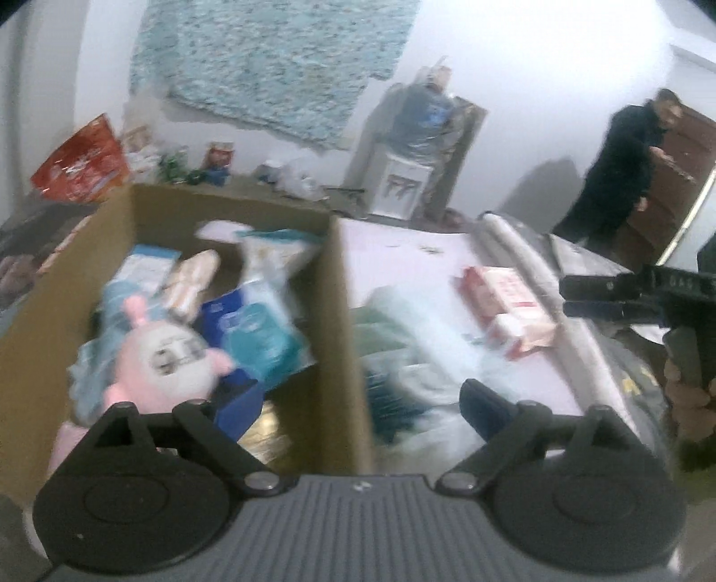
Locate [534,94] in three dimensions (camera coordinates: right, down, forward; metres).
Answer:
(1.056, -1.295, 1.547)

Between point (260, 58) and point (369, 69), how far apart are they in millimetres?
550

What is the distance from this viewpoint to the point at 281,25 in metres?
1.123

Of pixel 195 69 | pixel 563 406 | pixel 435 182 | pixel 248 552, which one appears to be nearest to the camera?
pixel 248 552

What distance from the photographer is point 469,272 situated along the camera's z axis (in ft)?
1.917

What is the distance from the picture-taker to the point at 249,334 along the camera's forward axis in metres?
0.300

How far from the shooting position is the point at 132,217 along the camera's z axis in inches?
13.49

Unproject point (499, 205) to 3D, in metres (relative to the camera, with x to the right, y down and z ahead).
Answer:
(0.933, -0.680, 2.088)

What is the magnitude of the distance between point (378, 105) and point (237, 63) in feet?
2.515

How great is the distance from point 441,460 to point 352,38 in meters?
1.747

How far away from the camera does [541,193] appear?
2069mm

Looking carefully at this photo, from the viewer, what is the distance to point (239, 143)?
1.517 metres

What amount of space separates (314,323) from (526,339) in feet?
1.147

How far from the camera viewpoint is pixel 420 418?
0.254 m

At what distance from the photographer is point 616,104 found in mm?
1597

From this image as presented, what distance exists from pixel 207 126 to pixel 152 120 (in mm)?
310

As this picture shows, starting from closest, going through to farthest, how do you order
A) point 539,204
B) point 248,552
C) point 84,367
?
point 248,552
point 84,367
point 539,204

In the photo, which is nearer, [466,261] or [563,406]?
[563,406]

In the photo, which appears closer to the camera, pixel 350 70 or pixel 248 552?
pixel 248 552

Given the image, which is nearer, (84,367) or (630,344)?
(84,367)

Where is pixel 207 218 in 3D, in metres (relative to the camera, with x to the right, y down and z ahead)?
(-0.194, -0.108, 0.374)

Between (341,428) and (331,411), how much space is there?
0.106 feet

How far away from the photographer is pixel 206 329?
1.008 ft
